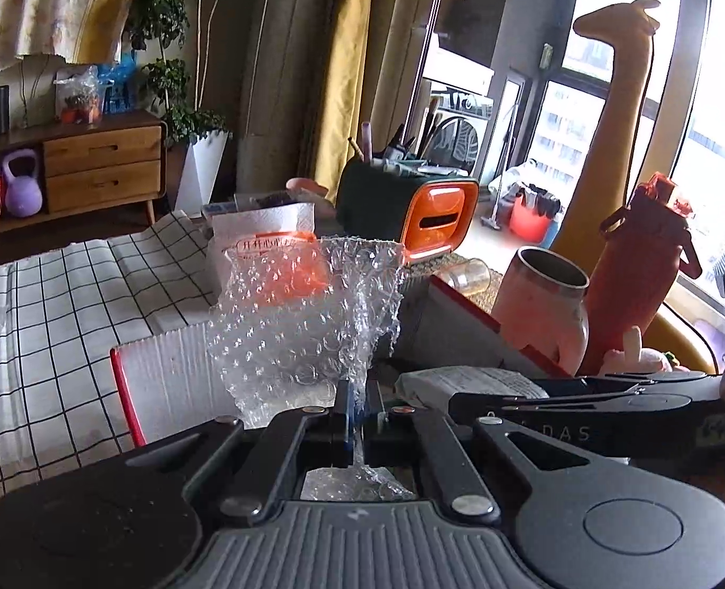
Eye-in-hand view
- Let me check the distance from point (136,90) to the black-and-white checked cloth @ (60,287). I need it in cm. Roughly is fine. Write numbers in words.
- one hundred forty-five centimetres
- Let me check the distance from point (45,108) to point (113,498). I need it in cm. Roughly is fine. Write numbers in words.
- one hundred eighty-seven centimetres
- Let me check the distance from point (136,221) to point (387,36). I need it in cm. Roughly is fine. Write numbers in words.
- one hundred twenty-nine centimetres
- Let me check the distance from point (530,113) to point (642,26). I need it in cm. Roughly is fine. Write numbers in words.
- two hundred one centimetres
